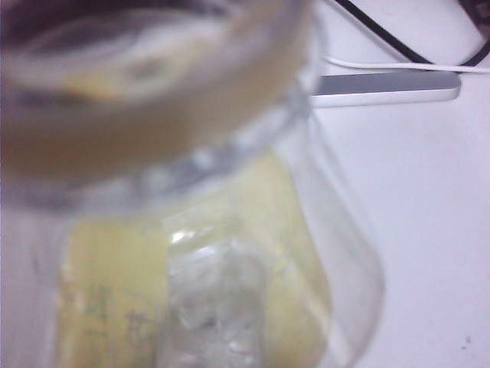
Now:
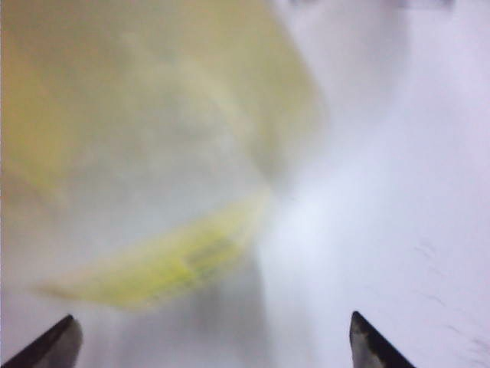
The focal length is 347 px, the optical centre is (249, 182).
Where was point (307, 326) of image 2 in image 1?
out of view
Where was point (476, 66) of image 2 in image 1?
out of view
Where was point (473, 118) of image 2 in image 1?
out of view
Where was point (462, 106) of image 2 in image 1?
out of view
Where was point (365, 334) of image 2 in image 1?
on the gripper
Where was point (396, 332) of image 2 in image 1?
out of view
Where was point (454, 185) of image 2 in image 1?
out of view
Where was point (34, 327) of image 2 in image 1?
out of view
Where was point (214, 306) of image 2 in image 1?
out of view
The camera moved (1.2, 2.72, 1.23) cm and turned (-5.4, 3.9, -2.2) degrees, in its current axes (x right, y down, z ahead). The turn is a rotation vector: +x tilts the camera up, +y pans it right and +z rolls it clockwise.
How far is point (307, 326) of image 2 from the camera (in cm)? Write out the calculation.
Match in image 1: out of view, so can't triangulate
Depth by eye ≈ 14.7 cm
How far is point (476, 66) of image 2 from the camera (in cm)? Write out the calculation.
Match in image 1: out of view, so can't triangulate
Depth by eye ≈ 21.0 cm
